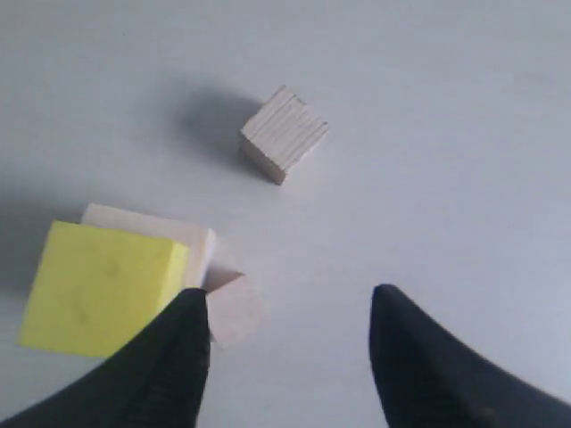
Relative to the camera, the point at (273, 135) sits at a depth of 0.325 metres.
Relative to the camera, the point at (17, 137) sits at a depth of 0.356 metres.
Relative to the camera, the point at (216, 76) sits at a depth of 0.379 metres.
